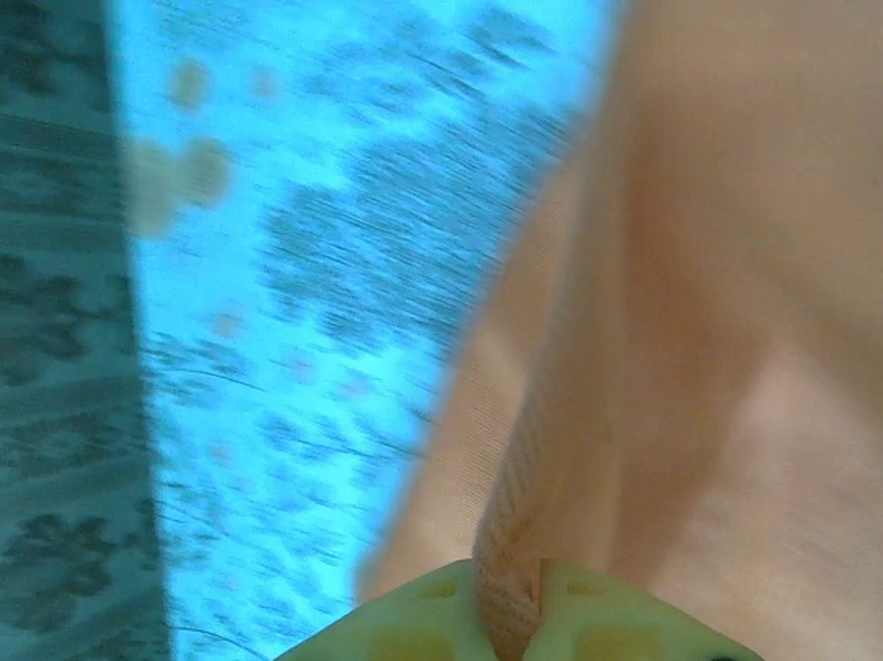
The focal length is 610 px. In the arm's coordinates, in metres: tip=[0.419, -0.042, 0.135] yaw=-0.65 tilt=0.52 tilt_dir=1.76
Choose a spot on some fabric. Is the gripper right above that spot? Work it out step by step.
Fabric: pixel (722, 402)
Where the gripper would land: (636, 453)
Offset right in the image: about 0.024 m
Offset up in the image: about 0.015 m
Image right, in the arm's axes = (cos(yaw), sin(yaw)) = (cos(-0.65), sin(-0.65)) = (0.796, -0.605)
Image up, in the arm's axes = (-sin(yaw), cos(yaw)) = (0.605, 0.796)
Move = offset right * image right + offset up * image up = 0.024 * (0.796, -0.605) + 0.015 * (0.605, 0.796) = (0.028, -0.003) m
New position = tip + move = (0.419, -0.042) + (0.028, -0.003) = (0.447, -0.045) m
Distance to move = sqrt(0.028^2 + (-0.003)^2) = 0.028 m
Lined up (within 0.02 m)? 0.028 >= 0.02, so no
